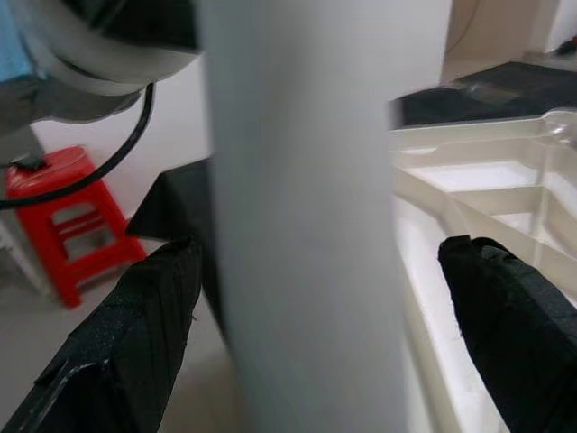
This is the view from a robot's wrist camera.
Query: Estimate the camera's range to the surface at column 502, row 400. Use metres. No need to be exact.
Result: 0.08 m.
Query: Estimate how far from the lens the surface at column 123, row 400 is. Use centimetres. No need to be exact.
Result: 6 cm.
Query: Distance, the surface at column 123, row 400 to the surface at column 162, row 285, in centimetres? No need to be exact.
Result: 2 cm.
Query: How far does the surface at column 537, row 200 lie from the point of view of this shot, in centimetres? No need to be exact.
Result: 34 cm.
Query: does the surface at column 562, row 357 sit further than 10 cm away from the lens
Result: No.
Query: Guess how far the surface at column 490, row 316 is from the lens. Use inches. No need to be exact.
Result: 3 in.
